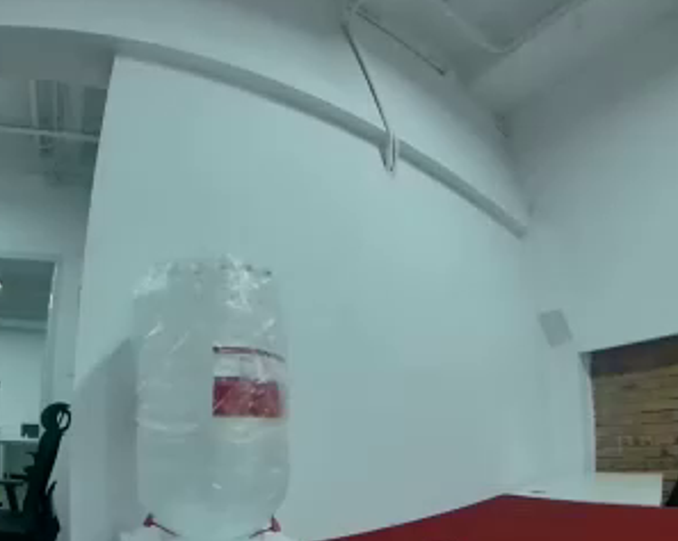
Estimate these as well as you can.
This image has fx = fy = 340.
### what's the real distance the spot at pixel x=503, y=409 to the spot at pixel x=158, y=179
Give it in mm. No need to be exact. Return JSON.
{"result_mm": 1477}

### The spot at pixel x=373, y=327 is how far from the spot at pixel x=313, y=501 in mm? No need to be exact. Return JSON.
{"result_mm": 501}

### How far off is the spot at pixel x=441, y=539 from whoever took this picture in mm? No need to be exact. Return JSON.
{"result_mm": 734}

### Q: distance between the spot at pixel x=295, y=254 and the spot at pixel x=163, y=112 in mm? No need to be exact. Return JSON.
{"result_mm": 525}

### I want to know how far the spot at pixel x=158, y=179 is from the camera. Give it in mm. No need to be exact. Return JSON.
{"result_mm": 771}

### At what distance from the camera does the spot at pixel x=373, y=327 appear in mm? No need to be exact. Return JSON.
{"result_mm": 1026}

### How far away does the spot at pixel x=295, y=254 sit from the point where this was shot in mm? No need to be exact. Return JSON.
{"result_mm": 939}

### Which one is closer up, the spot at pixel x=163, y=112 or the spot at pixel x=313, y=501? Return JSON.
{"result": "spot at pixel x=313, y=501"}

